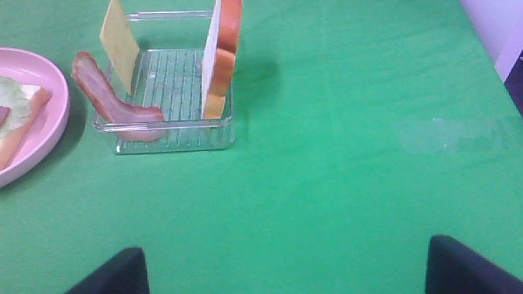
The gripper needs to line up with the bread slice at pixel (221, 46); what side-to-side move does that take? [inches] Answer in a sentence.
The lateral offset of the bread slice at pixel (221, 46) from the gripper fingertips is 1.9 inches left.

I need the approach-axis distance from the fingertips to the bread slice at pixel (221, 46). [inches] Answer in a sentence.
The approach depth from the fingertips to the bread slice at pixel (221, 46) is about 12.2 inches.

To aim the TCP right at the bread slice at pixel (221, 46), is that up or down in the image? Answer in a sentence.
Seen from the hand camera, aiming at the bread slice at pixel (221, 46) calls for a shift up.

